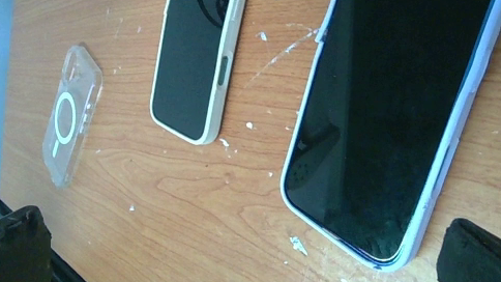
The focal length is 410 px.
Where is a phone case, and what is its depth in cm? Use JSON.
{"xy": [440, 167], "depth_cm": 16.2}
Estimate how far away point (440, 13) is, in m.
0.16
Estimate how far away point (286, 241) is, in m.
0.23
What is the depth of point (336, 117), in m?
0.20
